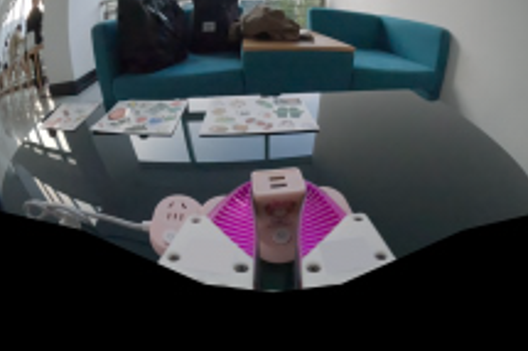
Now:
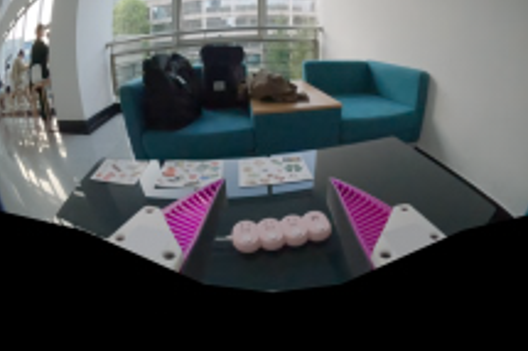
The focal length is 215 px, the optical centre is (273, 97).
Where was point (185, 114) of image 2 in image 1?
[163, 54]
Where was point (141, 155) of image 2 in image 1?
[109, 102]
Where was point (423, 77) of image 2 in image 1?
[445, 35]
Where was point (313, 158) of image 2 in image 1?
[316, 101]
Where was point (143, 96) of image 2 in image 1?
[116, 35]
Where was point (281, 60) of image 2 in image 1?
hidden
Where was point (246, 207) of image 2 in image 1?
[201, 167]
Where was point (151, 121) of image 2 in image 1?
[124, 64]
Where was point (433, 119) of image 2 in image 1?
[454, 84]
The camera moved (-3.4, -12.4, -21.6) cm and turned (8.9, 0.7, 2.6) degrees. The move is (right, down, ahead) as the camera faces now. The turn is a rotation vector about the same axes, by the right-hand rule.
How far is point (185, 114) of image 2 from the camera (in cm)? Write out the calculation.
Match in image 1: (163, 54)
Lens distortion: too large to triangulate
Depth by eye ≈ 107.2 cm
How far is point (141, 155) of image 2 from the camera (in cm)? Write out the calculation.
Match in image 1: (109, 102)
Lens distortion: too large to triangulate
Depth by eye ≈ 96.9 cm
